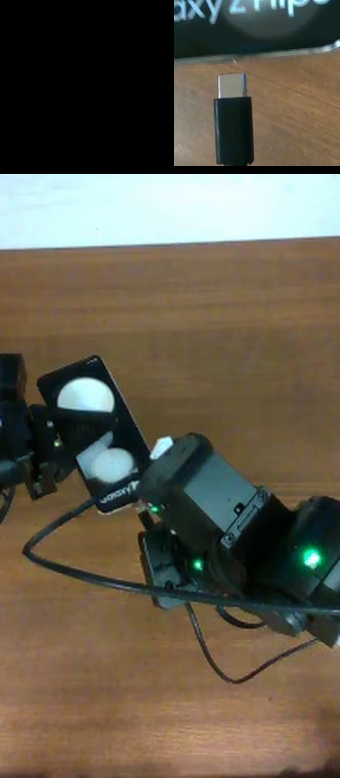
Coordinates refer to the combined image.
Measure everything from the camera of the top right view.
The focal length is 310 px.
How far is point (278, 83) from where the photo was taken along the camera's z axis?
0.316 m

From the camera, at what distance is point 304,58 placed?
1.026 feet

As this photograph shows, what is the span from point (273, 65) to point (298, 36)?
239mm

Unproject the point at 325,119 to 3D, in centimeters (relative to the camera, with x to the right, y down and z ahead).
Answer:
(6.4, 3.5, 30.1)

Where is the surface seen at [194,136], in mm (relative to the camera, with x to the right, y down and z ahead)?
(-68, 58, 332)

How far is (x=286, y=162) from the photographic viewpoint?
12.02 inches

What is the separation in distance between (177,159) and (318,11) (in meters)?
0.292

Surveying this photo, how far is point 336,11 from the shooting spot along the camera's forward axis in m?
0.080

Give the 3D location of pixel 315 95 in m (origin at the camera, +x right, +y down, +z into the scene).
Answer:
(0.056, 0.013, 0.306)

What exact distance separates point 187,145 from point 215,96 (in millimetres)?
61

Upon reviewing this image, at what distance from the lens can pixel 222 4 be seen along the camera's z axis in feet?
0.281

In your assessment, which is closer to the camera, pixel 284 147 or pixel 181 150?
pixel 284 147

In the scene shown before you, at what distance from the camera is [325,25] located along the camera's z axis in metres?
0.080

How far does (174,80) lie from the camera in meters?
0.346

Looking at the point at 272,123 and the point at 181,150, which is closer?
the point at 272,123

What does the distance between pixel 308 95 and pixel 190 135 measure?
13.2 centimetres

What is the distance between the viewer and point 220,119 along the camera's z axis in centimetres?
8.6

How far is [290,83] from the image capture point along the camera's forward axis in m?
0.314

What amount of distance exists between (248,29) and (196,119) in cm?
26.3
